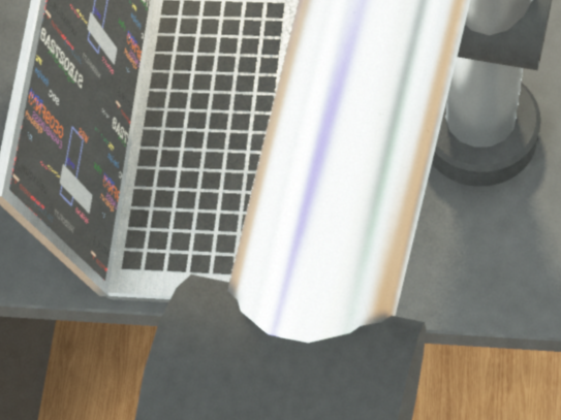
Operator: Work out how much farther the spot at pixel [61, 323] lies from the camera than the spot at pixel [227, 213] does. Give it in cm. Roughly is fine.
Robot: 66 centimeters
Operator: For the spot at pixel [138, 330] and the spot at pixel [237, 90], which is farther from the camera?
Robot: The spot at pixel [138, 330]
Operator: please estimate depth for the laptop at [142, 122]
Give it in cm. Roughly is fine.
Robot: 112 centimeters
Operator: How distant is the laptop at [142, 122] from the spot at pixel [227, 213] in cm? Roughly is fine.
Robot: 12 centimeters
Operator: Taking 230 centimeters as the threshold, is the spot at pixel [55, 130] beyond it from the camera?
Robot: Nope
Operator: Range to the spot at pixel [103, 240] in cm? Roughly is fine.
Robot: 105 centimeters
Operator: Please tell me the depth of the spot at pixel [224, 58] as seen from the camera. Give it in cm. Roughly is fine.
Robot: 113 centimeters
